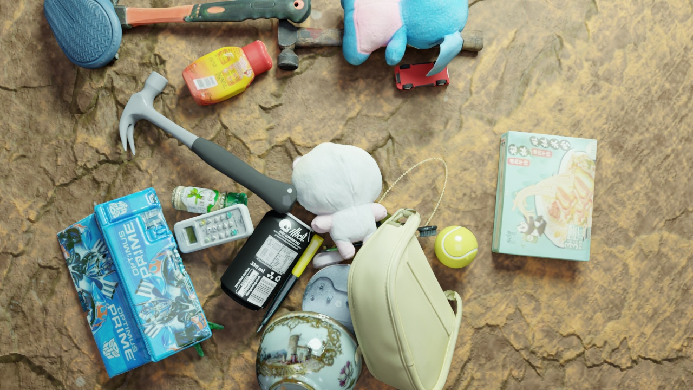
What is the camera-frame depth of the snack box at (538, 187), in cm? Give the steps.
Edges: (549, 135), (539, 257)
True size across the line of sight ≈ 19.5 cm
Size in the image = √((549 − 539)² + (257 − 135)²) = 122 px
Focal length ≈ 500 px
Depth = focal length × true size ÷ size in the image = 500 × 19.5 ÷ 122 = 79.9 cm
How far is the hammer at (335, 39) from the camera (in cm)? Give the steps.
Edges: (278, 44), (479, 50)
True size across the line of sight ≈ 32.2 cm
Size in the image = √((479 − 278)² + (50 − 44)²) = 201 px
Depth = focal length × true size ÷ size in the image = 500 × 32.2 ÷ 201 = 80.1 cm
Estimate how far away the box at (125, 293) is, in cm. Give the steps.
Edges: (101, 203), (162, 359)
True size across the line of sight ≈ 24.8 cm
Size in the image = √((162 − 101)² + (359 − 203)²) = 168 px
Depth = focal length × true size ÷ size in the image = 500 × 24.8 ÷ 168 = 73.8 cm
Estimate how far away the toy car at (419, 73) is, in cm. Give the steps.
Edges: (395, 78), (448, 72)
True size across the line of sight ≈ 8.5 cm
Size in the image = √((448 − 395)² + (78 − 72)²) = 53 px
Depth = focal length × true size ÷ size in the image = 500 × 8.5 ÷ 53 = 80.2 cm
